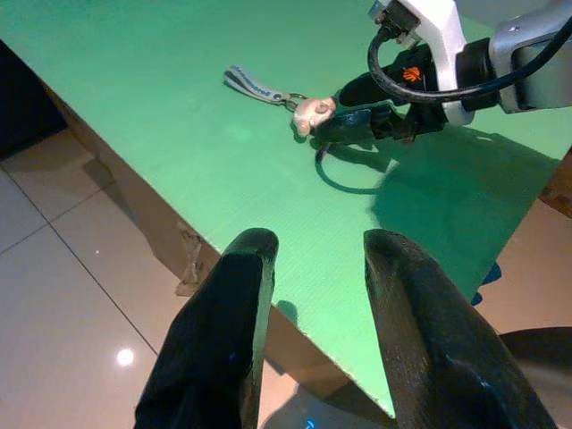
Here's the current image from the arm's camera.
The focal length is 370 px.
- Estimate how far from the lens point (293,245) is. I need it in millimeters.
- About 251 mm from the camera.
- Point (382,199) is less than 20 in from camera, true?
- yes
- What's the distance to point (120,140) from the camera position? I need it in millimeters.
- Around 289 mm.
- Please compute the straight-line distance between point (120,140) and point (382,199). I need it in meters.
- Roughly 0.214 m in a straight line.
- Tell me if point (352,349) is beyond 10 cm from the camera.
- yes
